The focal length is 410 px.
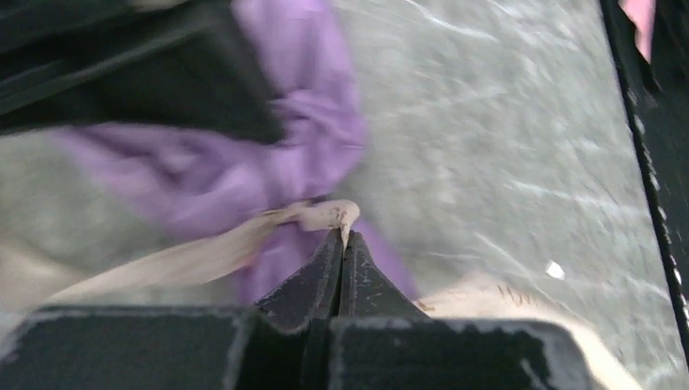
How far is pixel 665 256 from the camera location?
24.8 cm

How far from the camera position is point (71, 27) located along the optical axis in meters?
0.134

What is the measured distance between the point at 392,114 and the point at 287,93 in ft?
0.209

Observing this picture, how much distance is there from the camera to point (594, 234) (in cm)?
24.6

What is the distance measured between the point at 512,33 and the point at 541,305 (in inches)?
6.81

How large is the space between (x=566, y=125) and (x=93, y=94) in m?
0.256

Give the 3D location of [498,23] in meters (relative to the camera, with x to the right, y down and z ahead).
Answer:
(0.100, -0.111, 0.256)

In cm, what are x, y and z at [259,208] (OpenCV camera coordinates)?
(-4.5, 0.7, 22.3)

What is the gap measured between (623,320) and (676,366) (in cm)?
4.5

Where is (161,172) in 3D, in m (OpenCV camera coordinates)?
(-0.099, -0.012, 0.223)

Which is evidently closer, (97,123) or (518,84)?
(97,123)

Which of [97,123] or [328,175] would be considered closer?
[97,123]

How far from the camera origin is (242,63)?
0.548 feet

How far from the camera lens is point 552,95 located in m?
0.253

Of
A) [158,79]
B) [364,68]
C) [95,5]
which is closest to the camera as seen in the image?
[95,5]

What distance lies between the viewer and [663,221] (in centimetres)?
25.0

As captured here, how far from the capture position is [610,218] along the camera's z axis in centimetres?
24.7

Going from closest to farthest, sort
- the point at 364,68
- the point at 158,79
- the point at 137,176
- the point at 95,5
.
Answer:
1. the point at 95,5
2. the point at 158,79
3. the point at 137,176
4. the point at 364,68

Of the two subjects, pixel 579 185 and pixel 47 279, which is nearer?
pixel 47 279

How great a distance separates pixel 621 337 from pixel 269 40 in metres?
0.273

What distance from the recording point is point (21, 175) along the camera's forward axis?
227 millimetres

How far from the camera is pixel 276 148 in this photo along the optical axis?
0.226m

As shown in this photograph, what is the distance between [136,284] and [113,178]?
5.8cm
